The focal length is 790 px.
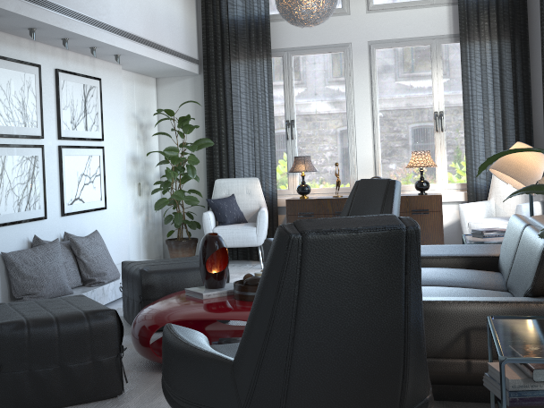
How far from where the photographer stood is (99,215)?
6.42 metres

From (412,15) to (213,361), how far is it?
19.5 ft

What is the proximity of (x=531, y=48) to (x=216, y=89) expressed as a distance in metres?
2.98

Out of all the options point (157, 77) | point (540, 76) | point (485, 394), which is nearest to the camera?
point (485, 394)

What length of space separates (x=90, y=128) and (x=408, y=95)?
10.2 ft

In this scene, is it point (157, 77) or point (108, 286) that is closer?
point (108, 286)

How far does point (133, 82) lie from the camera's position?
7.51m

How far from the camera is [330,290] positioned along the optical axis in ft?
6.64

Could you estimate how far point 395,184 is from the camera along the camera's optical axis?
541 cm

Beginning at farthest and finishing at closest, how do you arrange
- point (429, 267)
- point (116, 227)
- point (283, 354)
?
1. point (116, 227)
2. point (429, 267)
3. point (283, 354)

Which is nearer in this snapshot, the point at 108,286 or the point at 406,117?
the point at 108,286

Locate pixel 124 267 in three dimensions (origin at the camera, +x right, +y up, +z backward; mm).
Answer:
(-928, -403, -4976)

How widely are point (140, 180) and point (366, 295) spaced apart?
5777mm

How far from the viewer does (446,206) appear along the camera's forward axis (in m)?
7.61

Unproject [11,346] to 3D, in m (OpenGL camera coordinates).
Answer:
(-1.04, -0.57, -3.13)

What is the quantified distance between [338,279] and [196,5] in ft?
20.9

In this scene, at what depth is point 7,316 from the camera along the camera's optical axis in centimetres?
329

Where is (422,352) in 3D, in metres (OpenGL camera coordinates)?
(0.40, -0.40, -2.20)

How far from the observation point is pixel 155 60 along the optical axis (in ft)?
22.1

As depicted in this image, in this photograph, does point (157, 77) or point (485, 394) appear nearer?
point (485, 394)

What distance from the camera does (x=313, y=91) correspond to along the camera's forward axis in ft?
25.6

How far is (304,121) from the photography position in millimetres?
7849

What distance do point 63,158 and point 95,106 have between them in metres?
0.74
